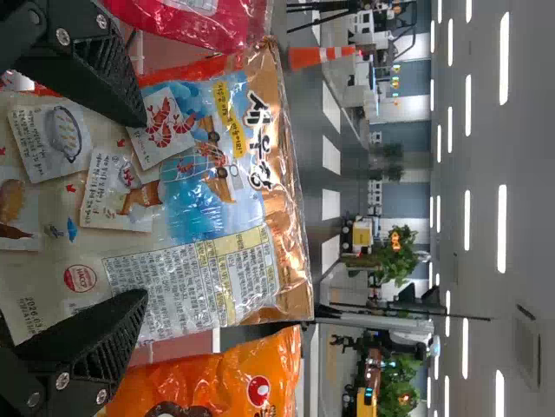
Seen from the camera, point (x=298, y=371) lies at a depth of 0.222 m.
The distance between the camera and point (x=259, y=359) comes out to 0.199 m.
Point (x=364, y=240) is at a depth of 5.925 m.
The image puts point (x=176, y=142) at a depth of 0.142 m.
